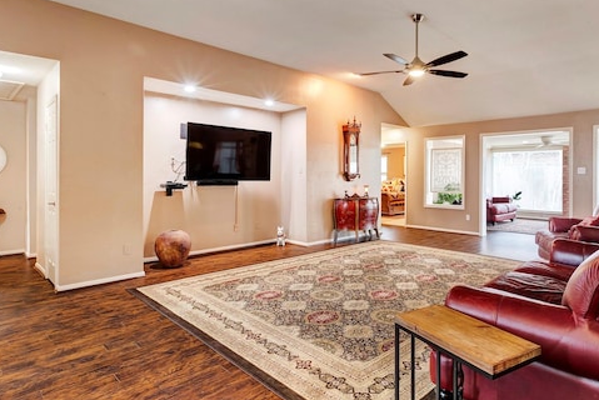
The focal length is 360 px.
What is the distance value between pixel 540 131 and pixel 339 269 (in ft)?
17.2

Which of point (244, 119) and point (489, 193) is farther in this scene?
point (489, 193)

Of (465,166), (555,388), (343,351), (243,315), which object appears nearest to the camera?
(555,388)

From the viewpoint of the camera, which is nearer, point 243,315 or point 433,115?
point 243,315

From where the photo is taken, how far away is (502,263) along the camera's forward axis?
4.95 m

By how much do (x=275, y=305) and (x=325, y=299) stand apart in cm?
51

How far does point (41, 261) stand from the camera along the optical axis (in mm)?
5178

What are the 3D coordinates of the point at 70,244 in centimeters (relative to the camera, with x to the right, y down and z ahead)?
(-248, 47, 425)

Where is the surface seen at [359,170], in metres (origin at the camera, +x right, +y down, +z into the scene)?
(1.23, -0.60, 7.08)

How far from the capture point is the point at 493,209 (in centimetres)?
879

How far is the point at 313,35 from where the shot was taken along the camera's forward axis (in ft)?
15.0

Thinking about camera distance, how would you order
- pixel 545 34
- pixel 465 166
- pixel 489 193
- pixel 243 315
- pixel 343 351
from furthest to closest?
pixel 489 193 → pixel 465 166 → pixel 545 34 → pixel 243 315 → pixel 343 351

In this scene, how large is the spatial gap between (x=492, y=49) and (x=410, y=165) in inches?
168

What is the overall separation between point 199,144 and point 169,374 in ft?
12.3

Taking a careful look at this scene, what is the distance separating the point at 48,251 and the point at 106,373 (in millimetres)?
2912

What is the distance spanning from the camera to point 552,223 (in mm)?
4952

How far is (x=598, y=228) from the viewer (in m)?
3.71

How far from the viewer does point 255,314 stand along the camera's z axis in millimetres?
3368

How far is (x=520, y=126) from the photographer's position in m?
6.95

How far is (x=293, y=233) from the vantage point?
267 inches

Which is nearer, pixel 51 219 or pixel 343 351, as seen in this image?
pixel 343 351

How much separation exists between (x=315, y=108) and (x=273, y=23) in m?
2.32

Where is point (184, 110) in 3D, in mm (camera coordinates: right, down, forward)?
(-1793, -1433, 5828)
